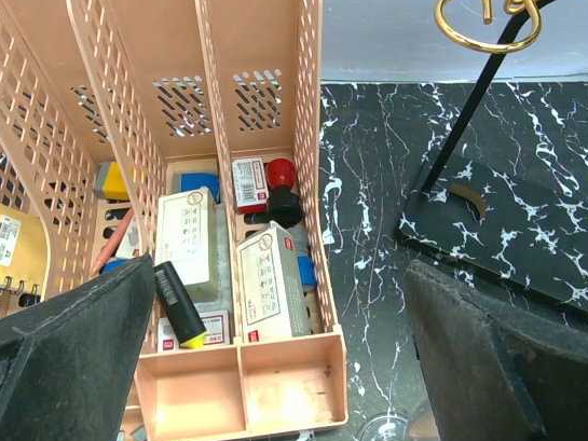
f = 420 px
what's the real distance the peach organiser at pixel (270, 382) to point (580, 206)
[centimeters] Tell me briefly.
They're about 40.0 centimetres apart.
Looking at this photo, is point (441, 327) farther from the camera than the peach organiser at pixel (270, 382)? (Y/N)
N.
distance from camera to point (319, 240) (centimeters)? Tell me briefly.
The camera is 38.2 centimetres from point (319, 240).
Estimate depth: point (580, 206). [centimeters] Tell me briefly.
Point (580, 206) sits about 48.8 centimetres away.
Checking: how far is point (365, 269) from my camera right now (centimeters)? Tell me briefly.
46.3 centimetres from the camera.
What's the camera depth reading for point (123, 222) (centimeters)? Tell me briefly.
I'd say 46.6 centimetres.
